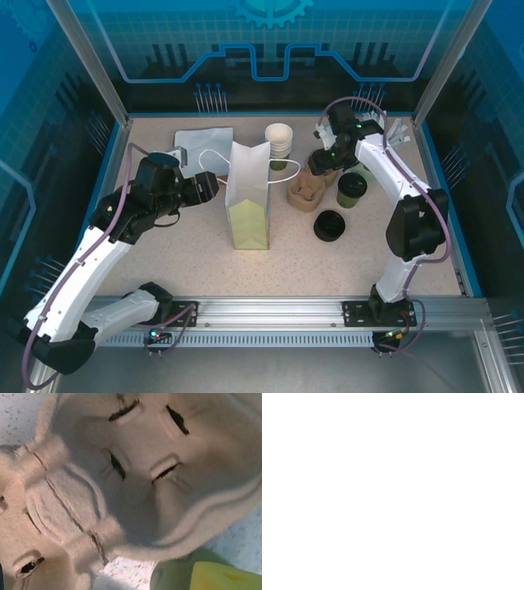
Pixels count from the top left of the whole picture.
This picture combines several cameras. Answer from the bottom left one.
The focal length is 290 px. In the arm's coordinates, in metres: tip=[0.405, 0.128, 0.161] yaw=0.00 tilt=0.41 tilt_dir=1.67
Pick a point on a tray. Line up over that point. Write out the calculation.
Tray: at (149, 450)
Spot straight below the gripper: (98, 532)
Offset right in the picture ≈ 0.030 m
Offset up in the picture ≈ 0.040 m
Picture right, in the arm's axes = (cos(yaw), sin(yaw)) = (cos(0.00), sin(0.00)) = (1.000, 0.000)
Picture up, in the arm's axes = (-sin(yaw), cos(yaw)) = (0.000, 1.000)
Move = offset right * picture right + offset up * picture up = 0.030 * (1.000, 0.000) + 0.040 * (0.000, 1.000) = (0.030, 0.040) m
Goal = tip + move = (0.405, 0.128) + (0.030, 0.040) = (0.435, 0.168) m
Length of the move = sqrt(0.030^2 + 0.040^2) = 0.050 m
Lined up already (within 0.02 m)? 0.050 >= 0.02, so no
